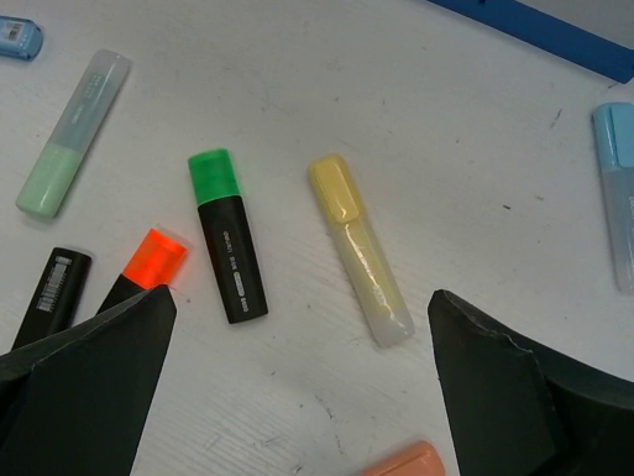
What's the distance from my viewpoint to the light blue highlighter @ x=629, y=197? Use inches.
11.0
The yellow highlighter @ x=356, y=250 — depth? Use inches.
11.0
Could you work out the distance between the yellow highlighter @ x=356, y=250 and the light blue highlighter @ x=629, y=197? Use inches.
6.4
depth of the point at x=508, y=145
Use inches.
12.0
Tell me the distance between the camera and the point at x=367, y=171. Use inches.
12.0
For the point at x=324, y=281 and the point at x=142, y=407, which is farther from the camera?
point at x=324, y=281
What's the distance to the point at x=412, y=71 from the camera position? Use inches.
12.5
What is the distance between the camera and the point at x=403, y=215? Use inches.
11.7
